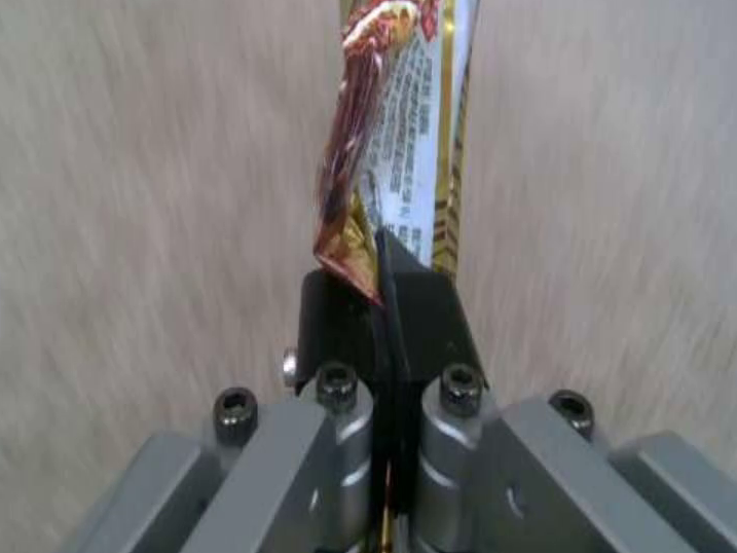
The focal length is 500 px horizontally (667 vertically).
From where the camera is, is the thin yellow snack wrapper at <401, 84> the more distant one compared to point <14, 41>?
no
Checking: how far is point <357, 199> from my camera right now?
about 13.3 centimeters
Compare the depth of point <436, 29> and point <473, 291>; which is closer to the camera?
point <436, 29>
